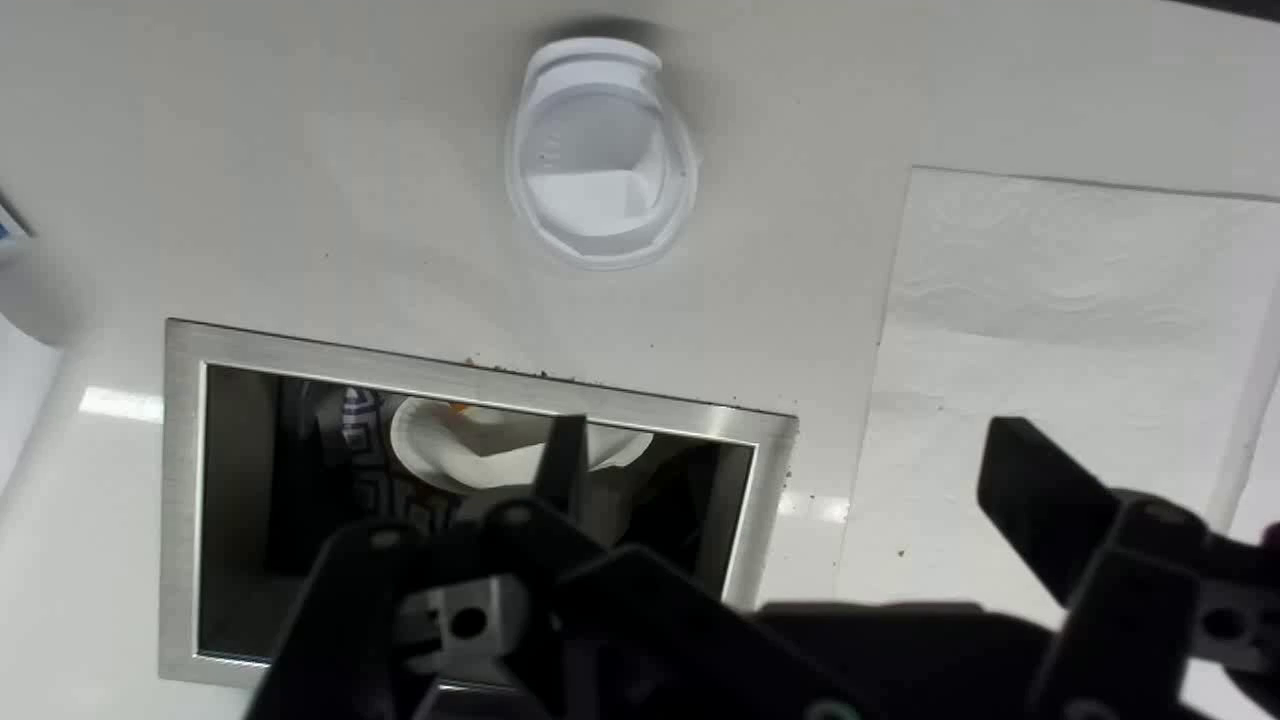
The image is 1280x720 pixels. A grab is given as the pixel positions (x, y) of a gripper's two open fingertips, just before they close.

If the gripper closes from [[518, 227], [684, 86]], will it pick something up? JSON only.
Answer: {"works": true}

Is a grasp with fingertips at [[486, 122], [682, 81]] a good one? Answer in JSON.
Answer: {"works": true}

